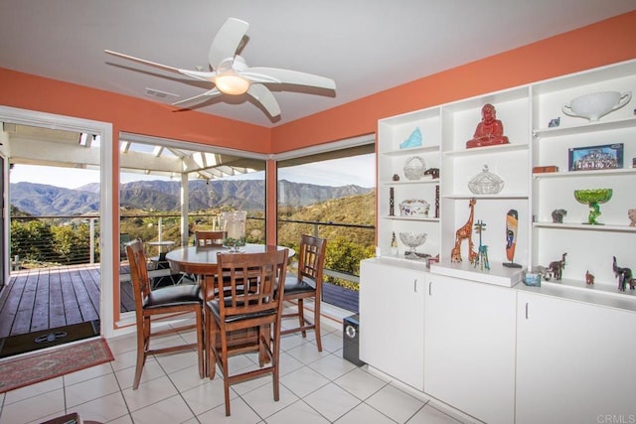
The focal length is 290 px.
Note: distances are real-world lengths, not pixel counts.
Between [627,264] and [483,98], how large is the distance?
138cm

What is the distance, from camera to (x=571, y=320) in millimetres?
1556

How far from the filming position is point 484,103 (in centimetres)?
226

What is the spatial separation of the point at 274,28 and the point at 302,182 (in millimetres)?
2636

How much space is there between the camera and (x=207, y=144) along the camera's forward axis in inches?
150

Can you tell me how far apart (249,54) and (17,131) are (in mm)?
5304

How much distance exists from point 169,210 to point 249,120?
176 cm

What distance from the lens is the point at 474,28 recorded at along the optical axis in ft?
6.41

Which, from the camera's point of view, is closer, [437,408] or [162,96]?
[437,408]

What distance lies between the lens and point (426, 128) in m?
2.70

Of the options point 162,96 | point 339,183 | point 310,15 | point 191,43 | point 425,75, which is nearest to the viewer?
point 310,15

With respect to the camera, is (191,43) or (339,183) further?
(339,183)

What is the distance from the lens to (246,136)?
4.22 meters

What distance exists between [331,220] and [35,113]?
10.7 ft

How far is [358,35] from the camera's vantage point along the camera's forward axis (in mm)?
2053

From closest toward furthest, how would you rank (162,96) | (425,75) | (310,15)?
(310,15) → (425,75) → (162,96)

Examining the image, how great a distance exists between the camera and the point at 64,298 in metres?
4.31

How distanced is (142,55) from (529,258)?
3.24 metres

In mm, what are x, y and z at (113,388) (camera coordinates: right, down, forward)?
(-1590, 1377, 2283)

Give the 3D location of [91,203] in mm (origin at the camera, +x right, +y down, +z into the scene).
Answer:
(-4549, -180, 5902)

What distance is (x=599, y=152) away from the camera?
1.81 metres

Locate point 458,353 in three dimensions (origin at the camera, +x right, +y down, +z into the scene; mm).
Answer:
(941, 944, 1963)

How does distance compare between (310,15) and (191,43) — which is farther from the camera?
(191,43)
